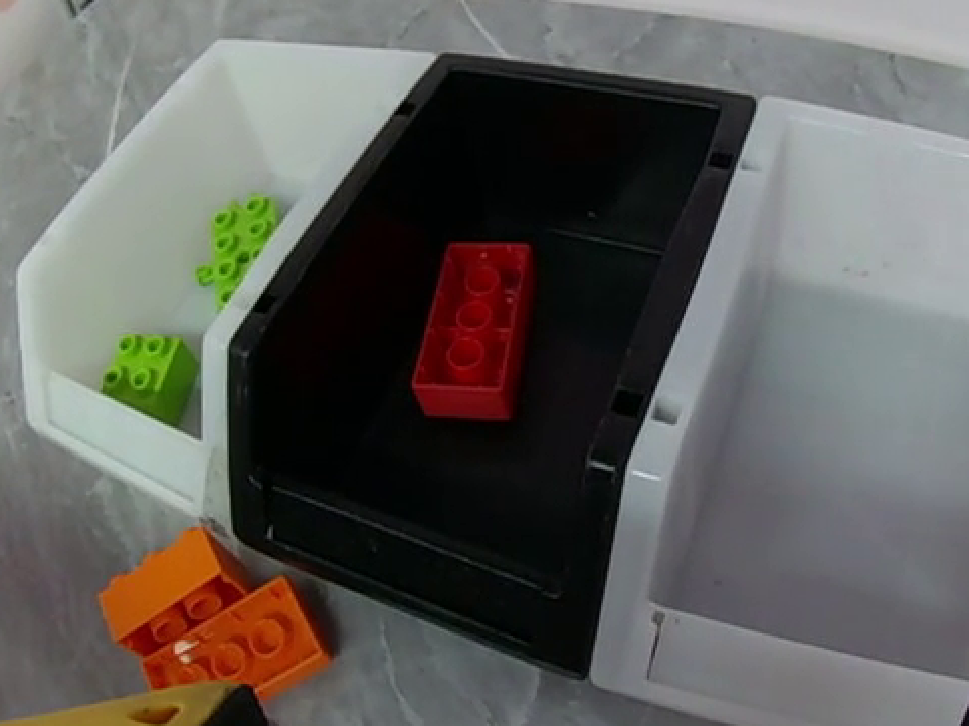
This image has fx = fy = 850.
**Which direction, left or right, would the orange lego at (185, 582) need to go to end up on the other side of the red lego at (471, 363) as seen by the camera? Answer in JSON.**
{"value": "right"}

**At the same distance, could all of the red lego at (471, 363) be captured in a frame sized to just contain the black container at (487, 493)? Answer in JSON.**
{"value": "yes"}

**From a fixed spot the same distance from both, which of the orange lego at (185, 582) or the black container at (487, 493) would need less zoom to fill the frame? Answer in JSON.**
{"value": "the black container"}

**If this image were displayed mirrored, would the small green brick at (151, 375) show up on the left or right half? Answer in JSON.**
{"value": "right"}

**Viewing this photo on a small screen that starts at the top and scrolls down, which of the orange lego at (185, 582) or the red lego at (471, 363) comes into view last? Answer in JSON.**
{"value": "the orange lego"}

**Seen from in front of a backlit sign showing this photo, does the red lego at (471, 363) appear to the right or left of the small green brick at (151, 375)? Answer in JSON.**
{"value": "right"}

